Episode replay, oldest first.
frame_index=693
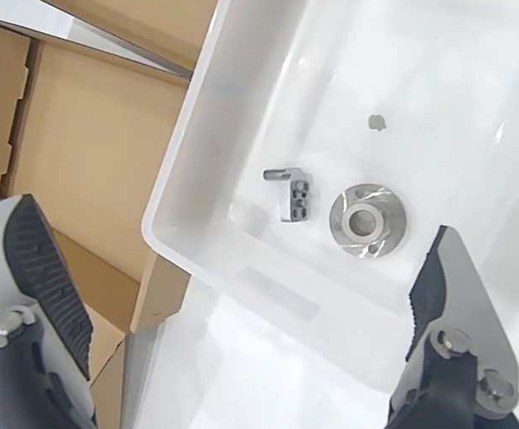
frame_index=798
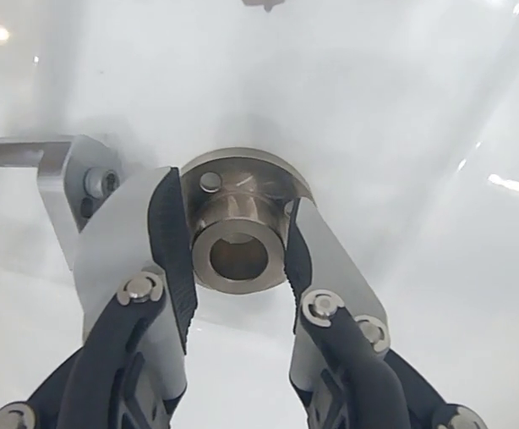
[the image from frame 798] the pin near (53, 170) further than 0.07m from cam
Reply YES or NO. YES
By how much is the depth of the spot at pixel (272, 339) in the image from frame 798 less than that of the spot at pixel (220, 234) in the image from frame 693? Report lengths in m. 0.173
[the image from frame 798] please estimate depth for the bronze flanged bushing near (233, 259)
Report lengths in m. 0.132
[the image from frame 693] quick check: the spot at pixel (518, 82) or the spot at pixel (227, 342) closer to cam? spot at pixel (518, 82)
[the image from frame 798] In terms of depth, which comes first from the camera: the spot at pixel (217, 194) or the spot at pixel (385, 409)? spot at pixel (385, 409)
